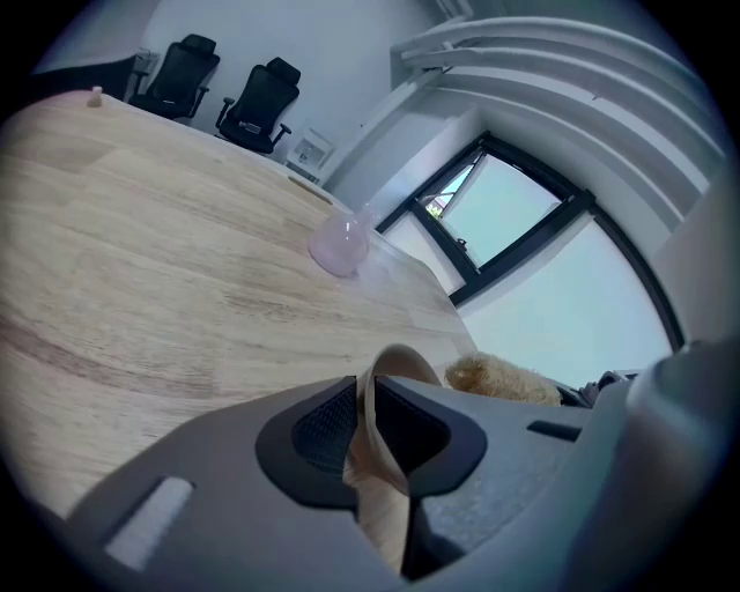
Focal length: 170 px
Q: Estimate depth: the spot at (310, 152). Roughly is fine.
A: Estimated at 157 cm.
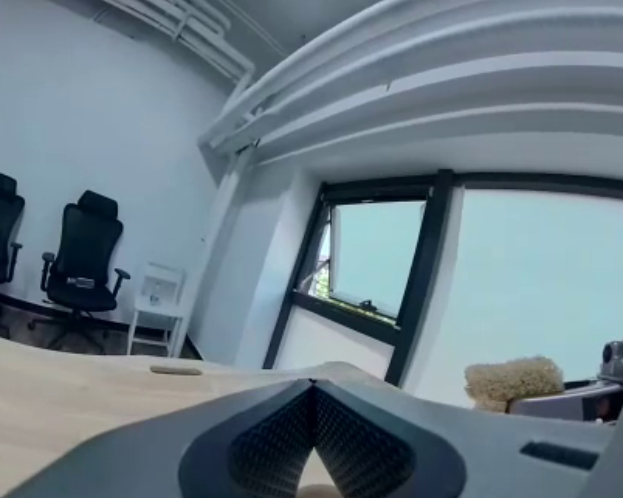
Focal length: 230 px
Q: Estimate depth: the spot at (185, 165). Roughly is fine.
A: Estimated at 212 cm.
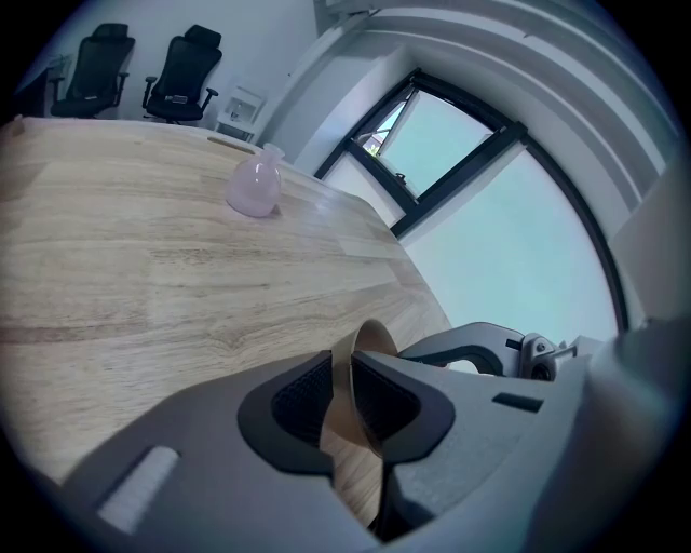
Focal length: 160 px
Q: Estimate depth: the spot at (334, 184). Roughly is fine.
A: Estimated at 137 cm.
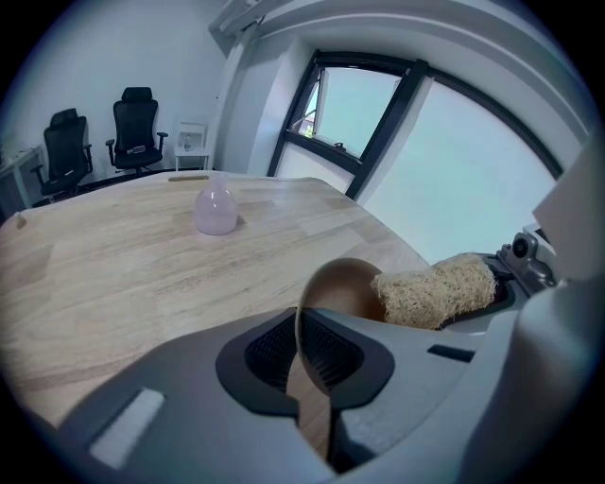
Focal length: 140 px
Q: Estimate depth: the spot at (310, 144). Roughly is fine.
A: Estimated at 111 cm.
